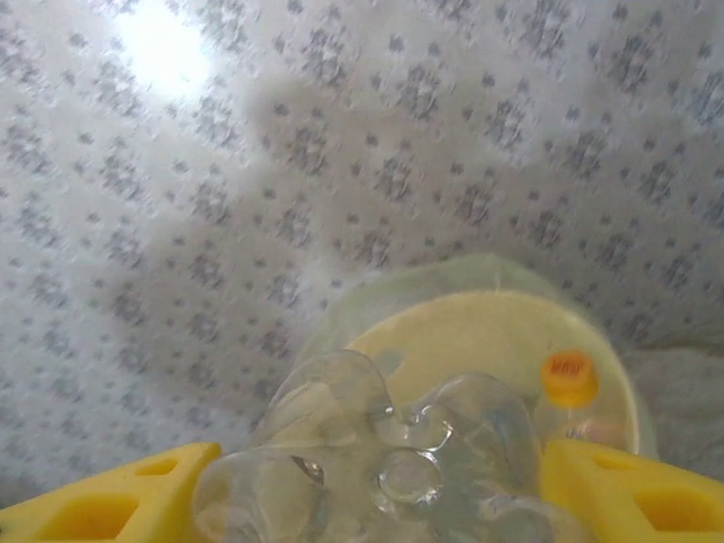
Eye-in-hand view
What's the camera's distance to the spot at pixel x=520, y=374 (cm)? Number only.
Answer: 45
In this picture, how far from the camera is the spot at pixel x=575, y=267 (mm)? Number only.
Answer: 564
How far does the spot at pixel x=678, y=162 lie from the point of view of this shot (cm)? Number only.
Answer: 49
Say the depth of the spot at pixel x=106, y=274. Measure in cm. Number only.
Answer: 57
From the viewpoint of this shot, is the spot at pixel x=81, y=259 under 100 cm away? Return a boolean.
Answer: true
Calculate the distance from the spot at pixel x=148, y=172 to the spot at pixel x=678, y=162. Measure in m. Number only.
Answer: 0.52
